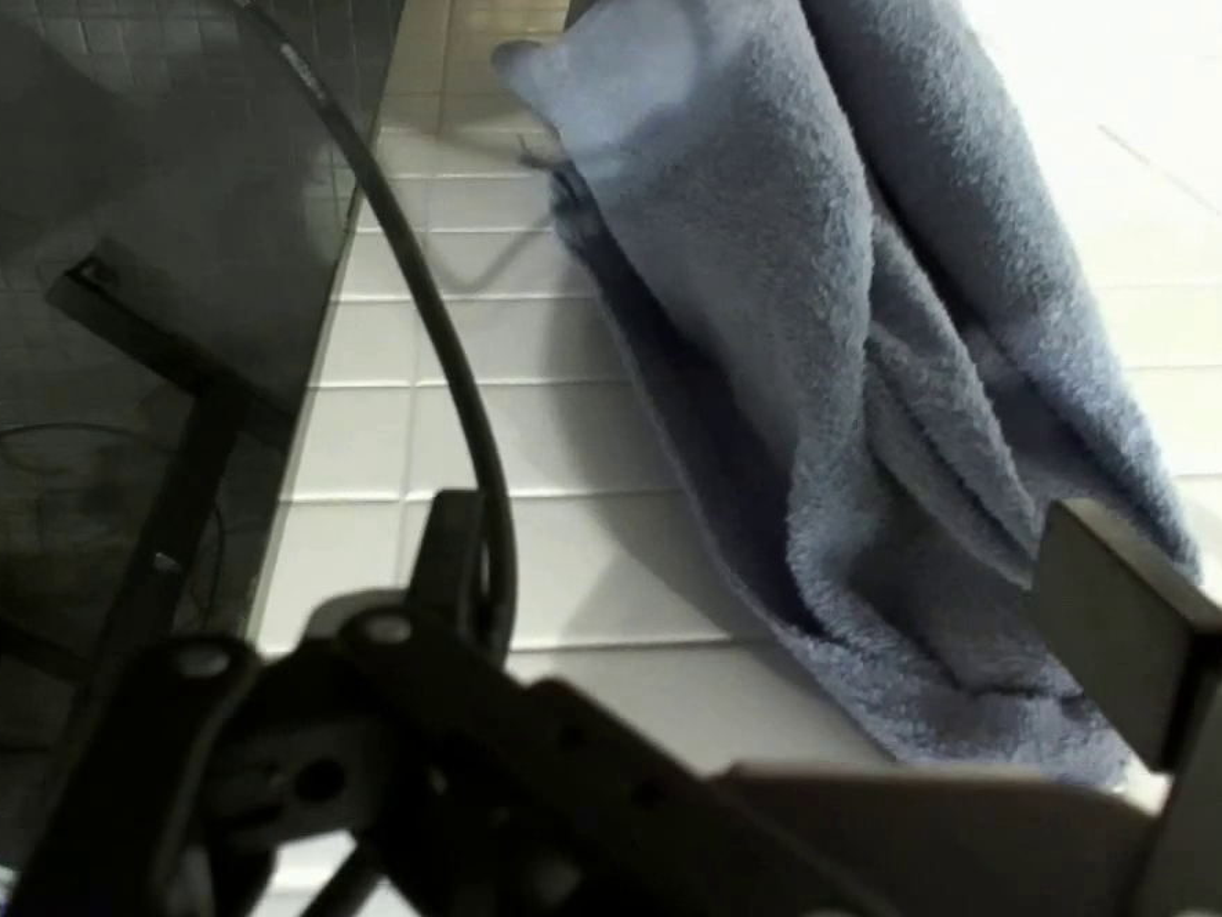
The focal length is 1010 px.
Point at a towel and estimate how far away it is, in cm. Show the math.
Location: (740, 199)
Edge pixels: (667, 448), (1074, 252)
Apparent size = sqrt((1074 - 667)^2 + (448 - 252)^2) = 452 px
Actual size ≈ 14.5 cm
Distance from the camera = focal length * actual size / apparent size = 1010 * 14.5 / 452 = 32.4 cm
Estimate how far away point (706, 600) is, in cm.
34.2
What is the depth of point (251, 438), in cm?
160.4
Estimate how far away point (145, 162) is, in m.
1.396
